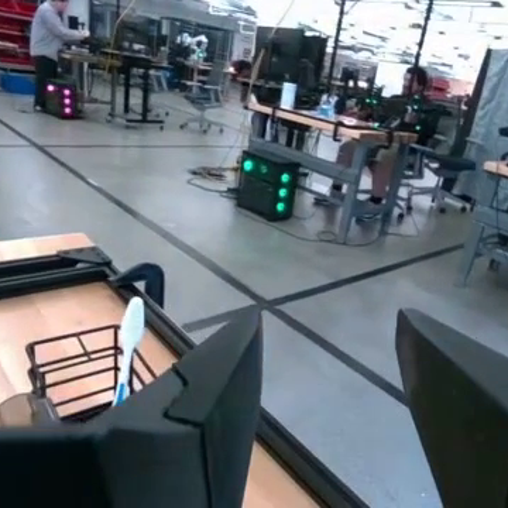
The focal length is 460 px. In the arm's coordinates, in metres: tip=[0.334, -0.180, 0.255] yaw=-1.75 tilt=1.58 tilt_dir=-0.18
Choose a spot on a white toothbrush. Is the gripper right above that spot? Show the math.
White toothbrush: pixel (133, 319)
Where the gripper would land: below the picture
Error right in the picture ≈ -0.100 m
Error up in the picture ≈ 0.165 m
Picture right, in the arm's axes = (cos(yaw), sin(yaw)) = (cos(-1.75), sin(-1.75)) = (-0.178, -0.984)
Picture up, in the arm's axes = (-sin(yaw), cos(yaw)) = (0.984, -0.178)
Move = error right · picture right + error up · picture up = -0.100 · (-0.178, -0.984) + 0.165 · (0.984, -0.178) = (0.180, 0.069) m
Target = tip + move = (0.334, -0.180) + (0.180, 0.069) = (0.514, -0.111) m
Distance to move = √(0.180² + 0.069²) = 0.193 m
Lined up (within 0.02 m)? 0.193 ≥ 0.02, so no
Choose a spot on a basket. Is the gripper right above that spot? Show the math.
Basket: pixel (89, 388)
Where the gripper would land: below the picture
Error right in the picture ≈ -0.180 m
Error up in the picture ≈ 0.287 m
Picture right, in the arm's axes = (cos(yaw), sin(yaw)) = (cos(-1.75), sin(-1.75)) = (-0.178, -0.984)
Picture up, in the arm's axes = (-sin(yaw), cos(yaw)) = (0.984, -0.178)
Move = error right · picture right + error up · picture up = -0.180 · (-0.178, -0.984) + 0.287 · (0.984, -0.178) = (0.314, 0.126) m
Target = tip + move = (0.334, -0.180) + (0.314, 0.126) = (0.648, -0.054) m
Distance to move = √(0.314² + 0.126²) = 0.338 m
Lined up (within 0.02 m)? 0.338 ≥ 0.02, so no
